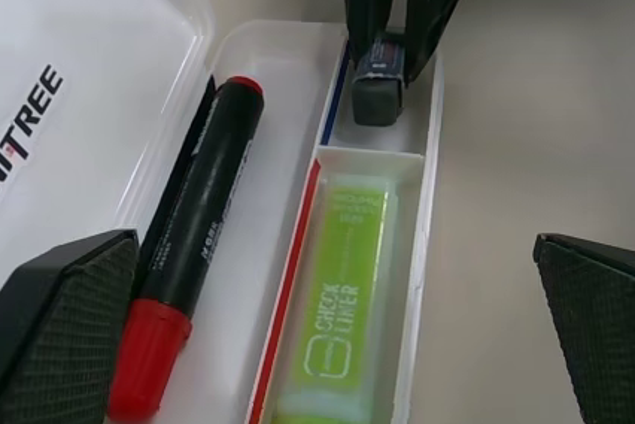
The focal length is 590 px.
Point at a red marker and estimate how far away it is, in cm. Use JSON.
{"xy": [181, 251], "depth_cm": 16.1}
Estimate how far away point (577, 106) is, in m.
0.208
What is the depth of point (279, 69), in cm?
22.3
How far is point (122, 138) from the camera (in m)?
0.183
